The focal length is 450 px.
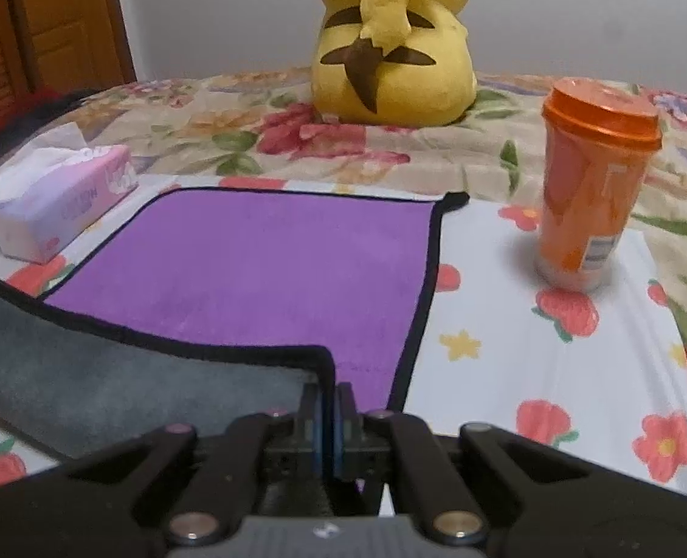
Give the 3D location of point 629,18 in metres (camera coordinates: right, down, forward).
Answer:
(1.009, -0.912, 1.142)

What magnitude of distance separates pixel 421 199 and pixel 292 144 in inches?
10.00

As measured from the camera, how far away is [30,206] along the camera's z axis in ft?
1.156

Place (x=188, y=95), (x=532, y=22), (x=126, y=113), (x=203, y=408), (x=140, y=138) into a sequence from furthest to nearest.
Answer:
(x=532, y=22), (x=188, y=95), (x=126, y=113), (x=140, y=138), (x=203, y=408)

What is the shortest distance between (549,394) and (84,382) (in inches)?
9.85

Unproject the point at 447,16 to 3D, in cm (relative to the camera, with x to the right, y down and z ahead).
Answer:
(15.8, -39.0, 57.8)

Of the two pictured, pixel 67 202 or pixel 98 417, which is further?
pixel 67 202

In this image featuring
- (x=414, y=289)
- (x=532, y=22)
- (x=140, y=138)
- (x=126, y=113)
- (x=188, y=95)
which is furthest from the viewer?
(x=532, y=22)

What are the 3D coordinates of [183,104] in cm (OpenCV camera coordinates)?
(-31.6, -35.1, 81.3)

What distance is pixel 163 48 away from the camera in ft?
5.558

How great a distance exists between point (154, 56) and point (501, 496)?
7.054 feet

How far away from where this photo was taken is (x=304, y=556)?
4.9 centimetres

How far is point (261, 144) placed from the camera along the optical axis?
60.1cm

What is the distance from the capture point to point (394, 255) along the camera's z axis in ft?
1.117

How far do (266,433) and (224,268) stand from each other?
0.869ft

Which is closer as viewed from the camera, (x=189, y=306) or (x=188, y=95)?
(x=189, y=306)

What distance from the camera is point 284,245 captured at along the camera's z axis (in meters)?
0.360

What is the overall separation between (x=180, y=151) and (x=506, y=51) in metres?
1.278

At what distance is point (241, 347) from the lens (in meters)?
0.174

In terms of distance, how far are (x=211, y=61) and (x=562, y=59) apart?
1395 mm

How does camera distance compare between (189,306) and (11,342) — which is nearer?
(11,342)

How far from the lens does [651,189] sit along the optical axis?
0.451 meters

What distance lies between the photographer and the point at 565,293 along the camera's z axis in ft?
0.984
